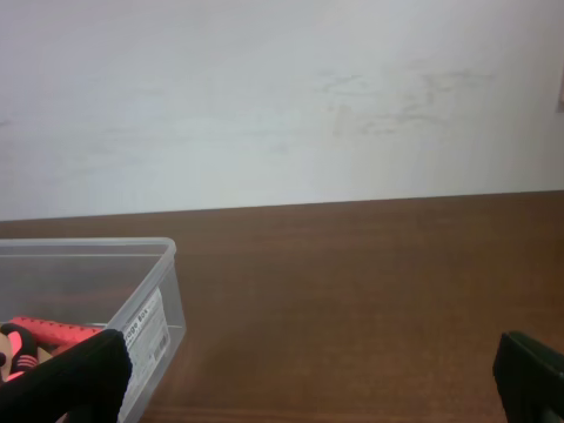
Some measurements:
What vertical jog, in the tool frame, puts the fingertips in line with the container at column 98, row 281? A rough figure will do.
Down by 146 mm
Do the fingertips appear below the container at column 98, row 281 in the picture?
Yes
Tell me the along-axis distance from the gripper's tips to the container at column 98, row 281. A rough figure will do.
Approx. 234 mm
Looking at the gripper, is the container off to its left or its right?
Left
